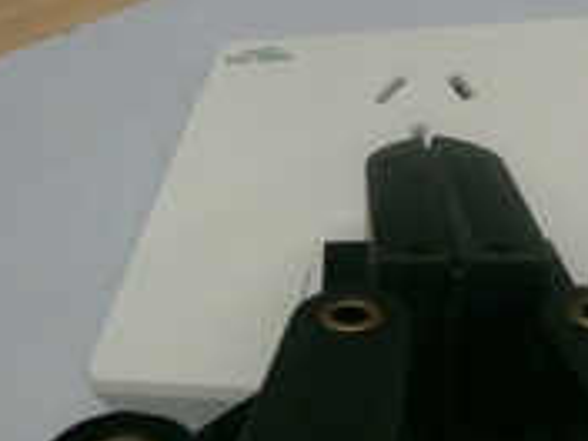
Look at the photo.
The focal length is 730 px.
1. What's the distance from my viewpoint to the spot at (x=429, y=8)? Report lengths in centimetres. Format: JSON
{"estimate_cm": 19.6}
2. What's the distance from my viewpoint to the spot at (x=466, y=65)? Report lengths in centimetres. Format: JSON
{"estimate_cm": 14.2}
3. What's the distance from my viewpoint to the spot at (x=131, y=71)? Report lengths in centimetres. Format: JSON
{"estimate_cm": 21.4}
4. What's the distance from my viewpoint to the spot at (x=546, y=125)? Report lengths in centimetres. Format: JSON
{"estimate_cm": 12.6}
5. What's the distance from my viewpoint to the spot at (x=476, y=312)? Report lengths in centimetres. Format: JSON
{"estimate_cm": 8.3}
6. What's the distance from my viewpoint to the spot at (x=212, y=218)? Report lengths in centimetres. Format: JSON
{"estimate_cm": 13.3}
